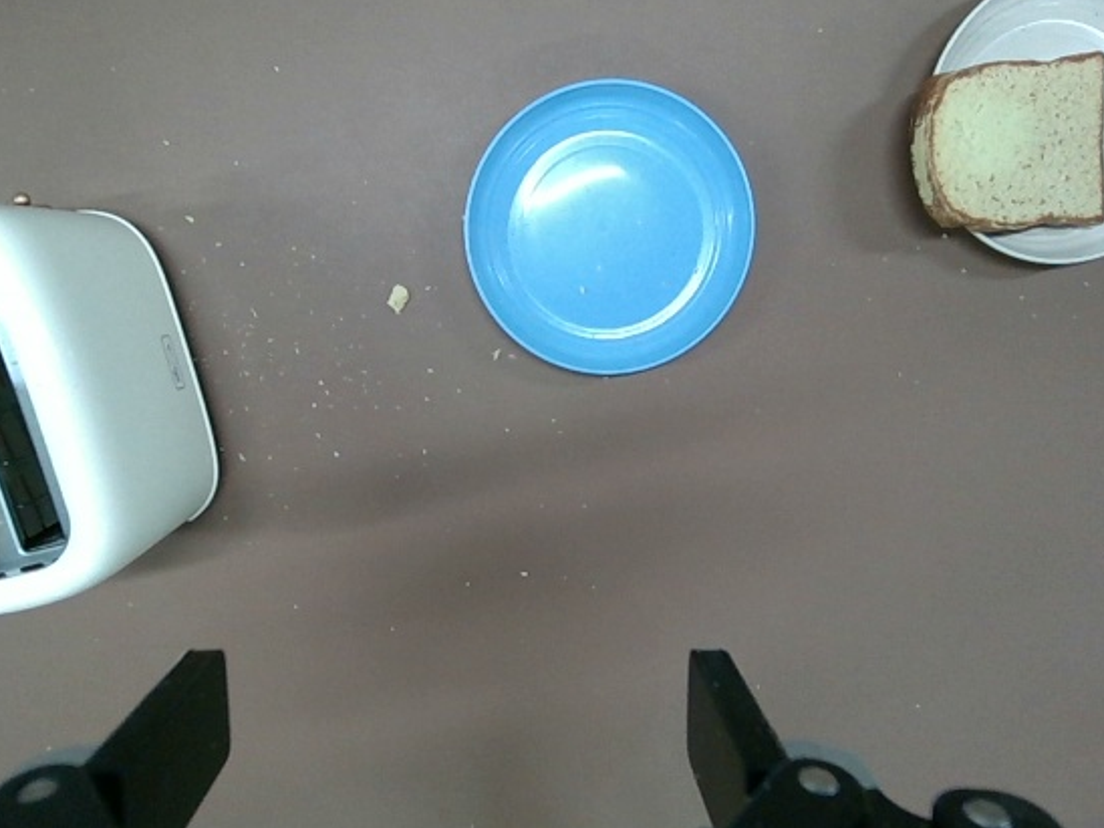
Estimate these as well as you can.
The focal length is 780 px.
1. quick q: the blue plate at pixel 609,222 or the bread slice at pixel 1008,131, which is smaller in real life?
The bread slice
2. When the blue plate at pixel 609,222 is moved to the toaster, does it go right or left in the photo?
Left
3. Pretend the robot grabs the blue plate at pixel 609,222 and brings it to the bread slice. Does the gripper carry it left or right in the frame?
Right
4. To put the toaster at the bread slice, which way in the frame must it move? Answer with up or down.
Up
